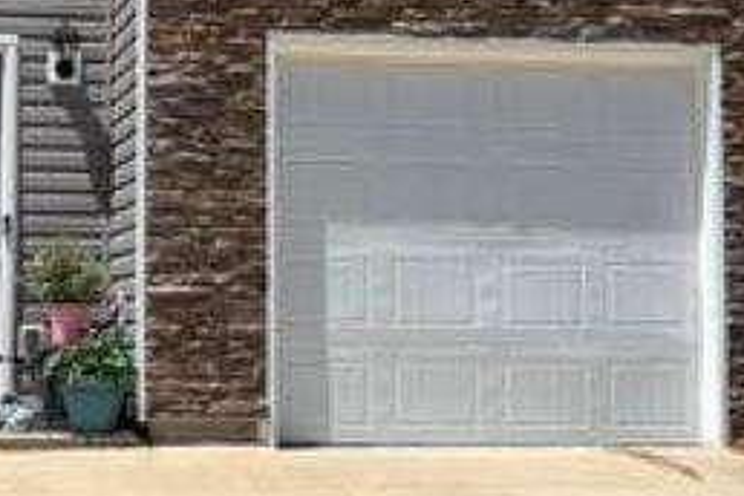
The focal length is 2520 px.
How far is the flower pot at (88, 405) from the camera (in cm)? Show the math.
Opposite edges: (61, 403), (125, 403)
Physical size ≈ 33.2 cm
Size in the image = 125 − 61 = 64 px
Depth = focal length × physical size ÷ size in the image = 2520 × 33.2 ÷ 64 = 1307.2 cm
